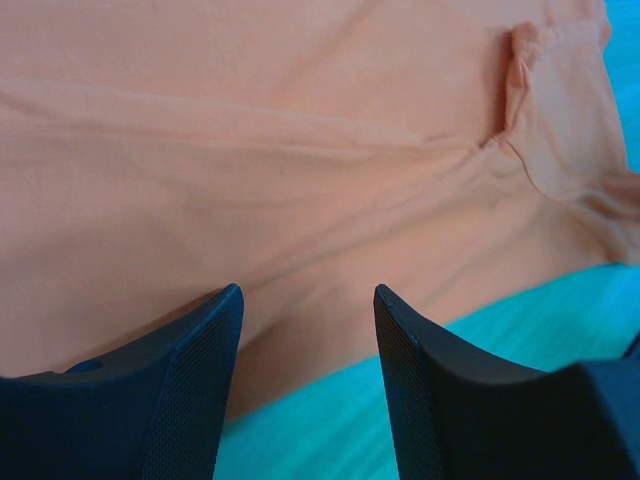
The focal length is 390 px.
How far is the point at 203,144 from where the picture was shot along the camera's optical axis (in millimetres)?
152

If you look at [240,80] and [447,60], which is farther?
[447,60]

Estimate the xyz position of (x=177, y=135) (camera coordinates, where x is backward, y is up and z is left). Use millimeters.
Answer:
(-146, 41, 54)

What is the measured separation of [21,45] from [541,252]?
0.32 m

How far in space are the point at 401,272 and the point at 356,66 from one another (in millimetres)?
108

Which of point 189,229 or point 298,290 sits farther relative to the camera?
point 298,290

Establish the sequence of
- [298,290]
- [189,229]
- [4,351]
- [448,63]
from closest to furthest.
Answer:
[4,351], [189,229], [298,290], [448,63]

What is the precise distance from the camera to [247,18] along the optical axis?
16.5 centimetres

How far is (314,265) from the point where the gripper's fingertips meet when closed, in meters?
0.03

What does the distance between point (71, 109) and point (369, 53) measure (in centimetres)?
14.2

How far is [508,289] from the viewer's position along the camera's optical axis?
26.6 cm

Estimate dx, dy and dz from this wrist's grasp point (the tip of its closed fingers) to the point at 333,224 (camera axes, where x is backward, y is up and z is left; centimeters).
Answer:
(-3.5, 2.8, -1.1)

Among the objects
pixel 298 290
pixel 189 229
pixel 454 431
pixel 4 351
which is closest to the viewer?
pixel 454 431

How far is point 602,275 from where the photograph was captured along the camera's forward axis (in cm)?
35.1

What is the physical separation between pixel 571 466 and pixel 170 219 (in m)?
0.14

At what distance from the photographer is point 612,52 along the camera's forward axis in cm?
38.9

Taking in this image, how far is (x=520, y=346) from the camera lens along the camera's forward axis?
0.27m

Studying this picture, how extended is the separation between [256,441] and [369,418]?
0.199 ft

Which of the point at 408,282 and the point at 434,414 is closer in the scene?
the point at 434,414

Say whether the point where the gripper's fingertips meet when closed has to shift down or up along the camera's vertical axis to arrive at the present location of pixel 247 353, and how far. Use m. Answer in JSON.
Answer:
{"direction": "down", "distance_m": 0.025}

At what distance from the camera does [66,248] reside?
0.12 metres

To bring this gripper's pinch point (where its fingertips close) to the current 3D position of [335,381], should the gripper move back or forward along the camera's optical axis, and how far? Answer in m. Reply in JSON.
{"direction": "forward", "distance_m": 0.033}

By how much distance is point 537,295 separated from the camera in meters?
0.29

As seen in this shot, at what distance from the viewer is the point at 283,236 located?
169 mm

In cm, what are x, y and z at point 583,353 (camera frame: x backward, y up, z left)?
(-32.2, -9.0, -21.7)

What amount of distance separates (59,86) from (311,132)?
9.7 centimetres

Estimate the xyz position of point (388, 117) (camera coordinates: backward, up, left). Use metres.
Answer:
(-0.208, 0.068, -0.035)
